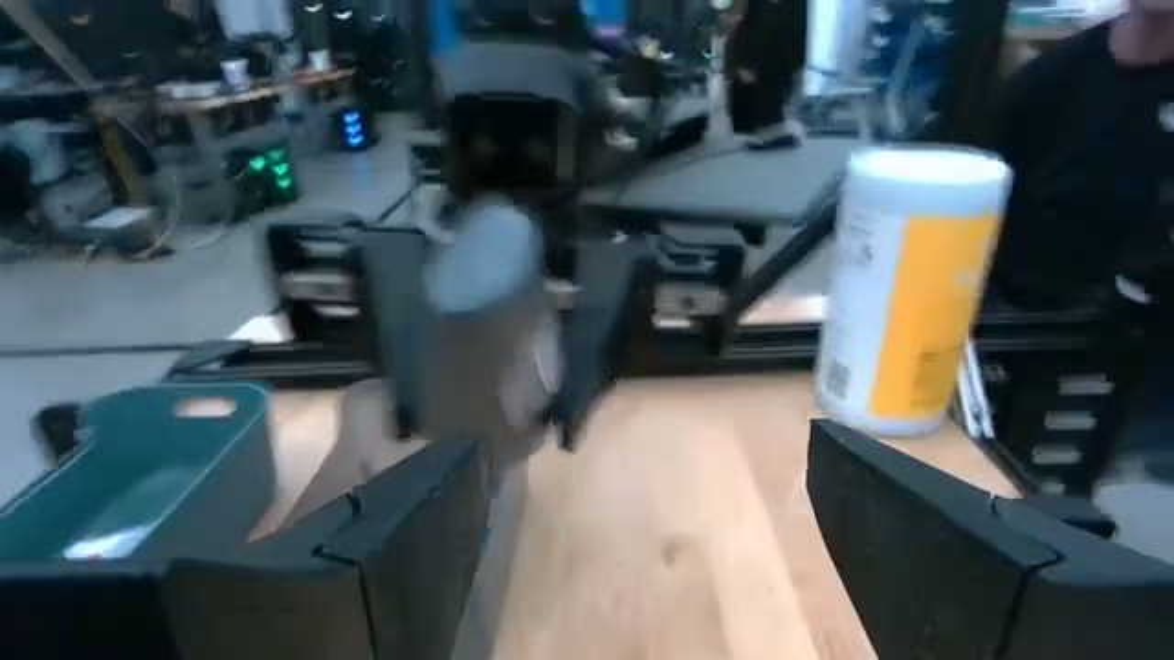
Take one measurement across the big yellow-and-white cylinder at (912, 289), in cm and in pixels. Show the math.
True span ≈ 10.7 cm
Edge pixels: (832, 274), (979, 303)
Apparent span = √((979 - 832)² + (303 - 274)²) = 150 px
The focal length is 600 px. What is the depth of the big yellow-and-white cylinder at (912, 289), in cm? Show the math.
Distance = focal length · true span / apparent span = 600 · 10.7 / 150 = 42.8 cm
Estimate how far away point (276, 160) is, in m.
4.832
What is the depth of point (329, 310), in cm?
23.6
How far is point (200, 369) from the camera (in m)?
0.607
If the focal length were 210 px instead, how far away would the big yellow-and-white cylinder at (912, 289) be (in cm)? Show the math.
Distance = focal length · true span / apparent span = 210 · 10.7 / 150 = 15.0 cm
